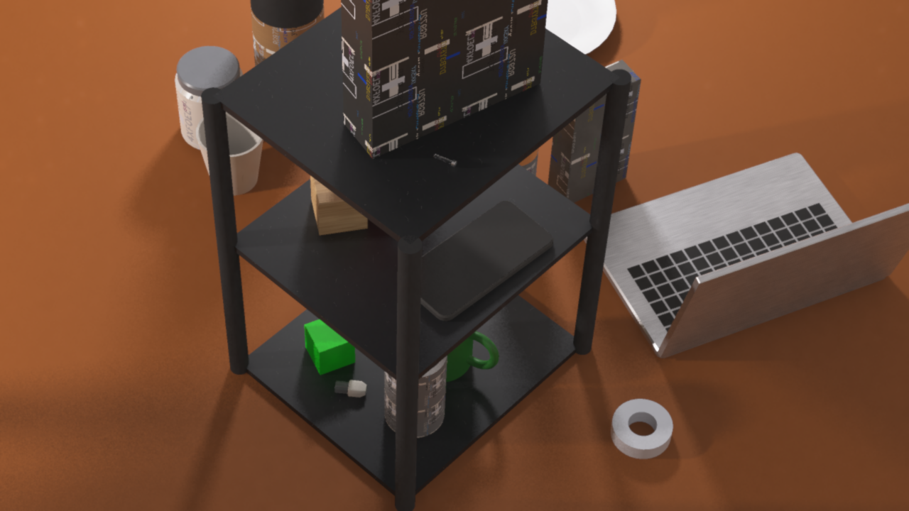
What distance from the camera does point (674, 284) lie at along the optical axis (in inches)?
86.34

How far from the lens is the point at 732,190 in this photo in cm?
228.9

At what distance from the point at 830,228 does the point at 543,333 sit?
0.384 m

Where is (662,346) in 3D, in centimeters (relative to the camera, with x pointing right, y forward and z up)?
(23.5, 211.5, -10.3)

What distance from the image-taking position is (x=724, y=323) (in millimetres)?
2118

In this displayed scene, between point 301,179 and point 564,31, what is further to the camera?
point 564,31

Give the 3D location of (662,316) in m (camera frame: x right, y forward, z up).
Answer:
(0.240, 2.162, -0.071)

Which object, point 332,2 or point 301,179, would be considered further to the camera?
point 332,2

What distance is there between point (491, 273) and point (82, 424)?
0.498 meters

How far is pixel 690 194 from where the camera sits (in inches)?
89.88

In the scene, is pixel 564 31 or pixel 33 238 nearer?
pixel 33 238

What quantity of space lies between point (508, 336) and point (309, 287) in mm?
322

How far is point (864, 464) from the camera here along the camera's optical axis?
206.0 cm

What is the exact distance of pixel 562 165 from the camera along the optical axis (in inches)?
88.08

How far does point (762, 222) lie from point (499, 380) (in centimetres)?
39.6

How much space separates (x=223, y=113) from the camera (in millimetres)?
1785

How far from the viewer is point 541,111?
1.774m

